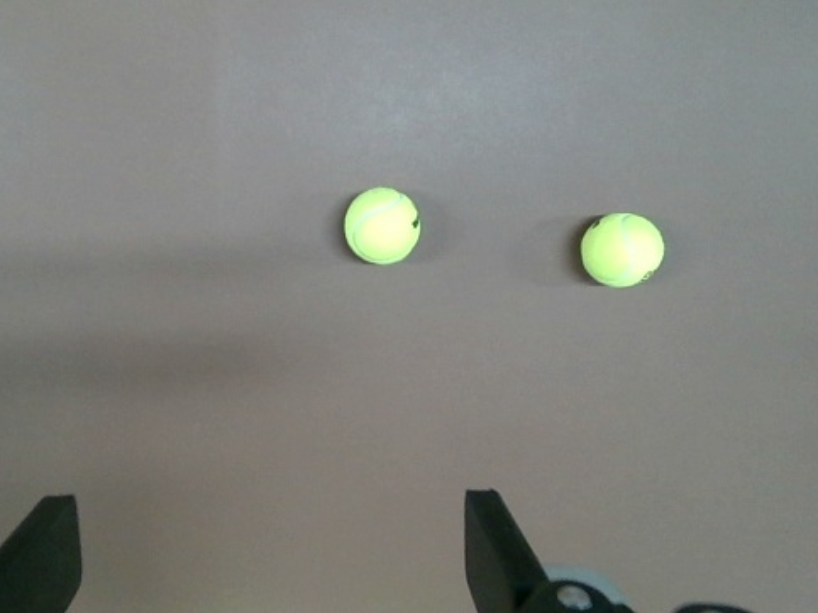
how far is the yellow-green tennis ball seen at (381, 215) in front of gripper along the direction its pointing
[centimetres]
about 40.1 cm
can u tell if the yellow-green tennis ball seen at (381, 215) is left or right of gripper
right
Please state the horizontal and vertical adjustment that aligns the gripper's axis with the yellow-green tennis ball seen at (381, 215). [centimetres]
right by 7.0 cm, up by 5.5 cm
